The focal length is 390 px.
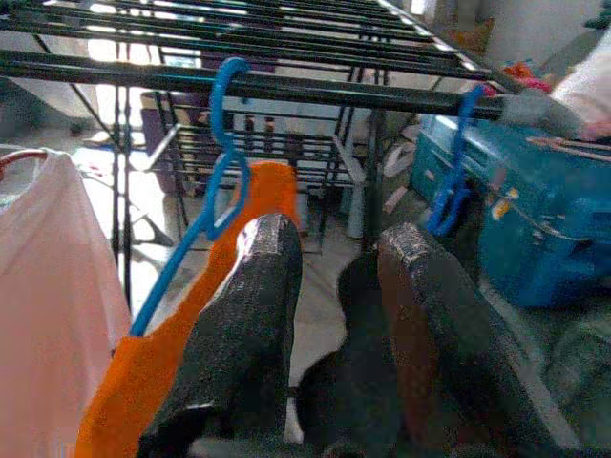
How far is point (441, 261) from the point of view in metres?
0.077

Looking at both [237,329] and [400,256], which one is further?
[400,256]

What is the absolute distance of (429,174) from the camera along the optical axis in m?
1.085

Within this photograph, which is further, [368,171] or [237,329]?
[368,171]

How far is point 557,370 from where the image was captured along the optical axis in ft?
2.286

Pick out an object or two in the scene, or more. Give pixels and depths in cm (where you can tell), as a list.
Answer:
- blue hanger (216, 177)
- blue case (545, 219): 68.4 cm

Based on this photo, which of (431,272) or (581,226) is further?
(581,226)

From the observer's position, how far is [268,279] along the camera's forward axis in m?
0.071

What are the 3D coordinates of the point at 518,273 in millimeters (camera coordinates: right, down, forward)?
(419, 98, 759)

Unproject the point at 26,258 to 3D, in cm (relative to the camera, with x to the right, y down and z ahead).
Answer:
(-28.2, 3.5, 39.2)

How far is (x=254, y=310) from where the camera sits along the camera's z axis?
64mm

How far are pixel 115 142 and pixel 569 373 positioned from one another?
3.273ft

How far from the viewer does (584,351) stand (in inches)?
25.87

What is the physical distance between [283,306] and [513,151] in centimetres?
86.2

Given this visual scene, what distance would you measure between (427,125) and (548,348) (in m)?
0.606

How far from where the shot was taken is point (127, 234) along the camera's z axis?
2.931ft

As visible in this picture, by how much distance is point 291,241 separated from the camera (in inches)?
3.53

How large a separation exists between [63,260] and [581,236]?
30.42 inches
